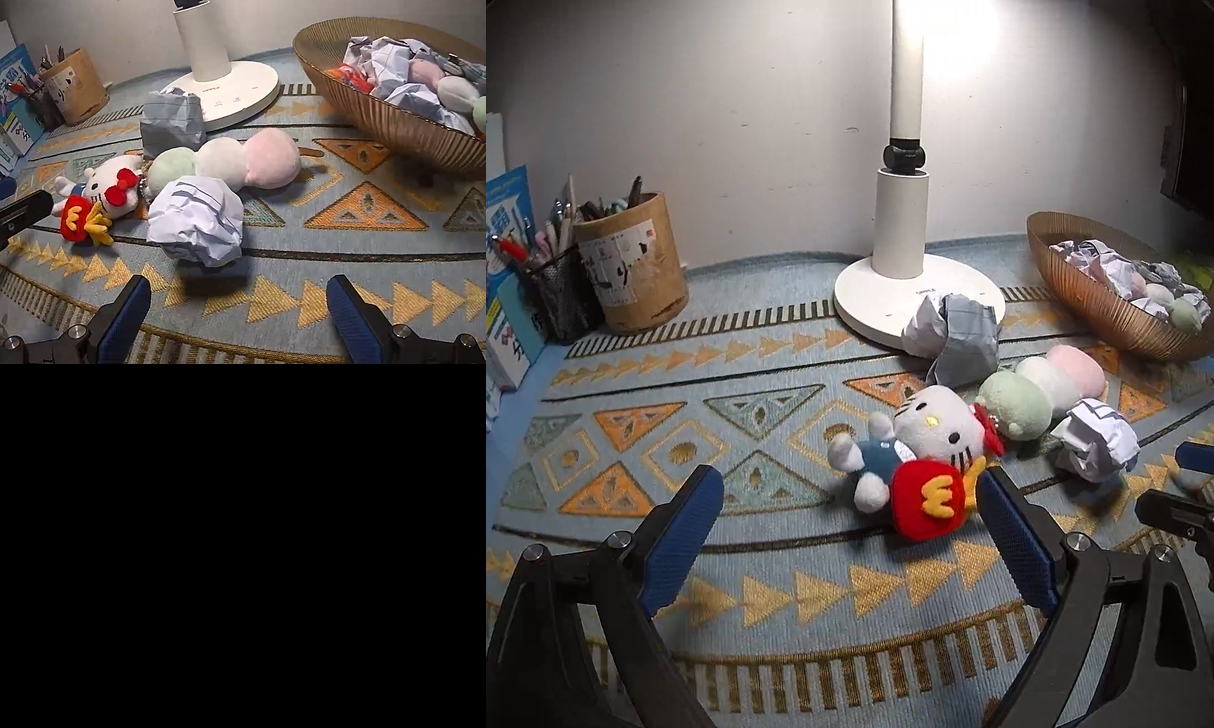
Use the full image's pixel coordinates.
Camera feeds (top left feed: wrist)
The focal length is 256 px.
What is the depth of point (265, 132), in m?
0.180
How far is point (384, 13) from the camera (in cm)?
21.9
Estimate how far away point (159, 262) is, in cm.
16.8
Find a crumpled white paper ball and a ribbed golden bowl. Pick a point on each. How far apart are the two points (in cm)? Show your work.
Crumpled white paper ball: pixel (197, 222), depth ≈ 12.3 cm
Ribbed golden bowl: pixel (400, 123), depth ≈ 11.0 cm
Gap across the image ≈ 11.8 cm
Depth gap = 12.3 - 11.0 = 1.3 cm
Distance = √(gap across the image² + depth gap²) = √(11.8² + 1.3²) = 11.9 cm
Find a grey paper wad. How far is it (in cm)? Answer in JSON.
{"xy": [171, 123], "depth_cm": 19.8}
